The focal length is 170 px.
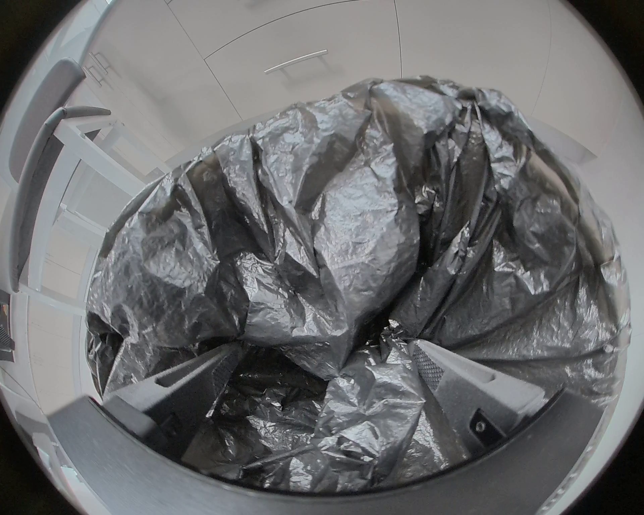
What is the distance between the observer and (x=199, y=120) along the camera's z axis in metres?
0.404

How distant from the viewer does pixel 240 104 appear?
14.54 inches

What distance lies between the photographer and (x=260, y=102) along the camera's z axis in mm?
366
